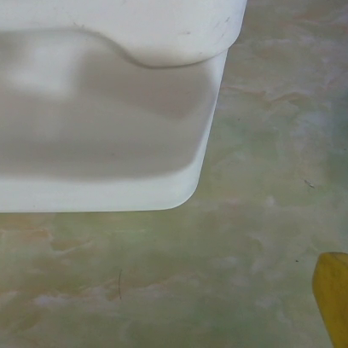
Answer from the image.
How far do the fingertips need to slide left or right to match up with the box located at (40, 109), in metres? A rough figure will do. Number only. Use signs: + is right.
-0.04
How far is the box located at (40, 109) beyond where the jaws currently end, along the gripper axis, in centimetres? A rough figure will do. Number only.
4
